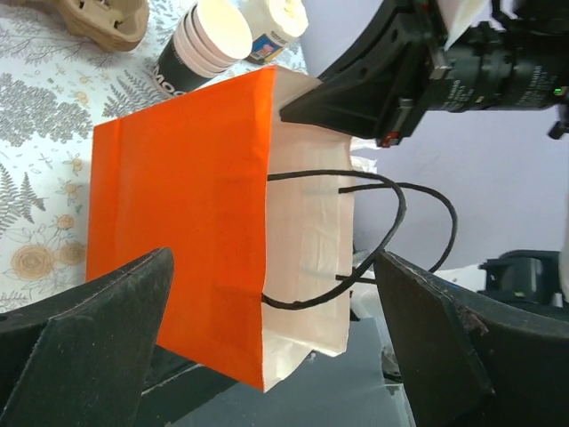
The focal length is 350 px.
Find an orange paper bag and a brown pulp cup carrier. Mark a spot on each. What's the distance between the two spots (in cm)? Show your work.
Orange paper bag: at (180, 168), depth ≈ 27.7 cm
Brown pulp cup carrier: at (100, 24), depth ≈ 43.3 cm
Offset in the image plane ≈ 25.0 cm
Depth offset = 43.3 - 27.7 = 15.6 cm
Straight-line distance = √(offset in the image plane² + depth offset²) = √(25.0² + 15.6²) = 29.5 cm
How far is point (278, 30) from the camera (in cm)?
63.6
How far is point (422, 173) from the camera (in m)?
0.753
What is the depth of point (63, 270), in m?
0.408
